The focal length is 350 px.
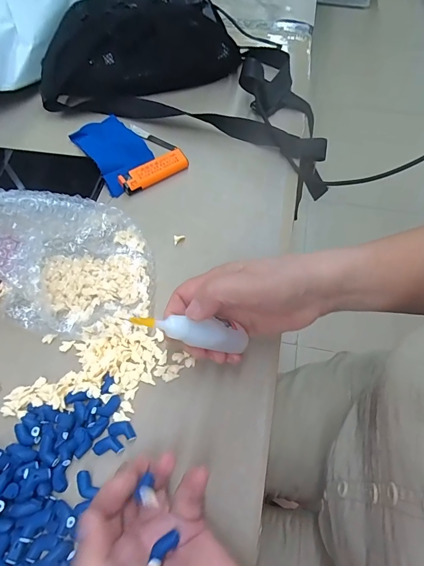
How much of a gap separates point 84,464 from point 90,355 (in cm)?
8.2

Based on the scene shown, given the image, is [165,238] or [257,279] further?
[165,238]

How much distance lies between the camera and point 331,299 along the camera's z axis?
271mm

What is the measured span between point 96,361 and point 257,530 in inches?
6.93

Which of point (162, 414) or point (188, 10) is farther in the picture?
point (188, 10)

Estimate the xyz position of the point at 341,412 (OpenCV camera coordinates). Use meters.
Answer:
(0.143, 0.143, 0.387)

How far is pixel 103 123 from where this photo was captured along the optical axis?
0.450m

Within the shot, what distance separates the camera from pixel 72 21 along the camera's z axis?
44.7 centimetres

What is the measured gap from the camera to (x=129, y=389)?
287 mm

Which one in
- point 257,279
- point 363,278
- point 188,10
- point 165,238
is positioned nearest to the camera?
point 257,279

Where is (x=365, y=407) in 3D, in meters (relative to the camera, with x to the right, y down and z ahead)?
(0.122, 0.099, 0.280)

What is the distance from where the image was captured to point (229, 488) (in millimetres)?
262

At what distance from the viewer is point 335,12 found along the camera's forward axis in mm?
2213

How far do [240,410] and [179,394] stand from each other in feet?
0.172

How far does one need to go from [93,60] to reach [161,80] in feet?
0.293

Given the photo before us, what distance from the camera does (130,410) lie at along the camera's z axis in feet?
0.913

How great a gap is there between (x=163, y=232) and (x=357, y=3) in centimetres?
265.0

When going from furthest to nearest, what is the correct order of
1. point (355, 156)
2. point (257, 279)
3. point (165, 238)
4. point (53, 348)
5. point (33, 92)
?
point (355, 156)
point (33, 92)
point (165, 238)
point (53, 348)
point (257, 279)

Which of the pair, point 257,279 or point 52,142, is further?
point 52,142

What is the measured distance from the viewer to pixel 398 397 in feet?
0.745

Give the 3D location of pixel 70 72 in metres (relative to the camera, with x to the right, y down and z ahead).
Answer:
(-0.180, -0.267, 0.446)

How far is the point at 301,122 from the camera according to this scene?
472mm

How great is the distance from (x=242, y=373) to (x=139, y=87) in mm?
415
